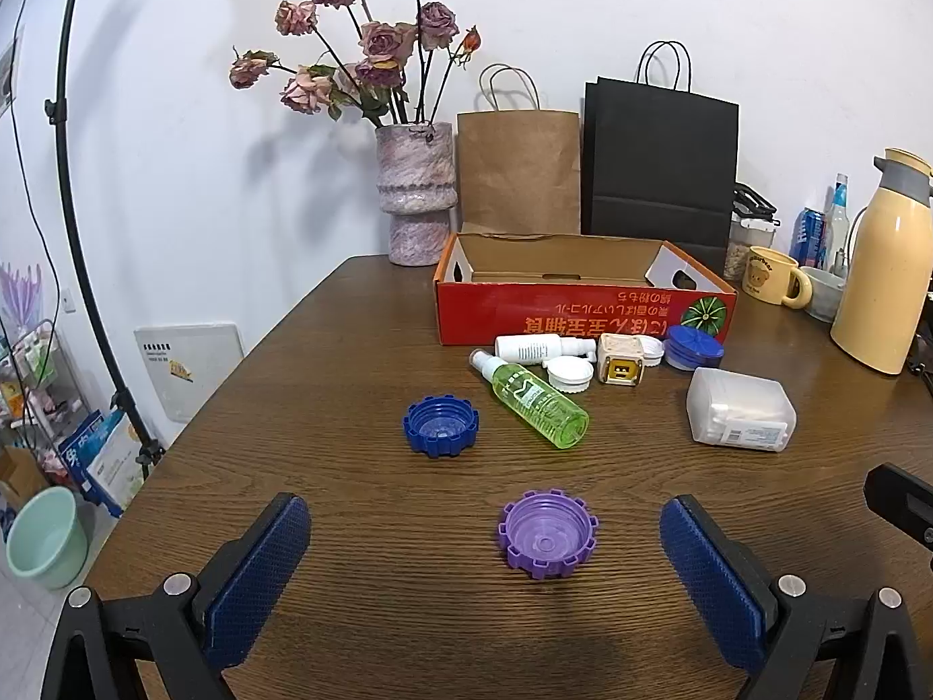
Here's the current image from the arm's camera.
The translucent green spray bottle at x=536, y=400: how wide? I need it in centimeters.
roughly 3.1 centimeters
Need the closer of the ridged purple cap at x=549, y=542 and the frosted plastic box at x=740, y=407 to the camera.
the ridged purple cap
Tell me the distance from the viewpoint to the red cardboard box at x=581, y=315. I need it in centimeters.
roughly 40.5 centimeters
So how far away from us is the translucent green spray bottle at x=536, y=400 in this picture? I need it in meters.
roughly 0.300 meters
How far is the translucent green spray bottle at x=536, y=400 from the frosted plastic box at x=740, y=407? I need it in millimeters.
roughly 158 millimeters
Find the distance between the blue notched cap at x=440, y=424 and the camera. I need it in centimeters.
roughly 30.3 centimeters
